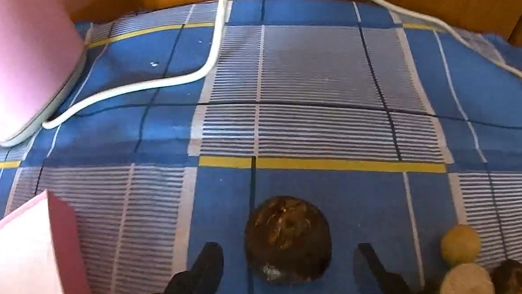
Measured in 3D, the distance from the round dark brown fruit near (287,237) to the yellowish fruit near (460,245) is 4 inches.
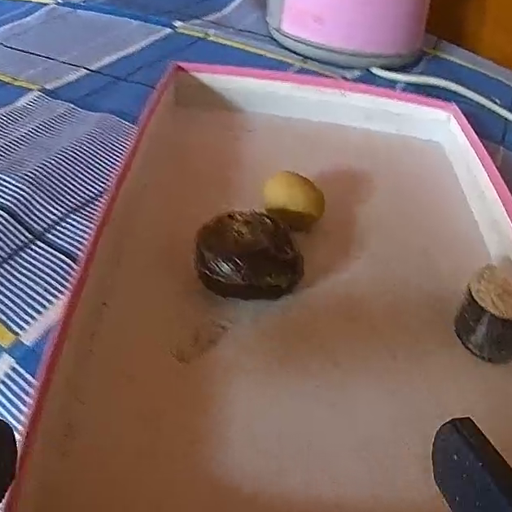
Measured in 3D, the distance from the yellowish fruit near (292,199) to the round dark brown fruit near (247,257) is 2 inches.
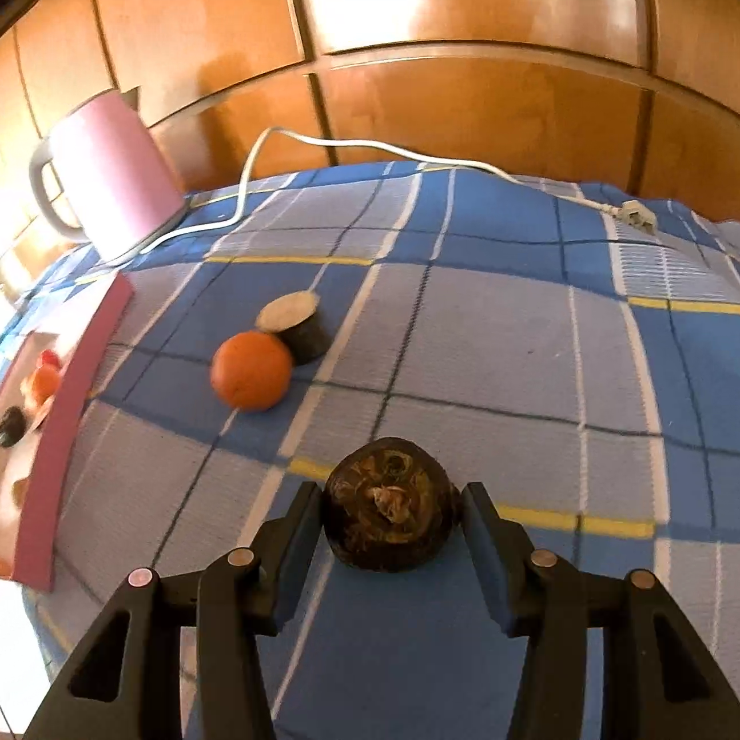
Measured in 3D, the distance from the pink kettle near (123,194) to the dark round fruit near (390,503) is 19 inches.
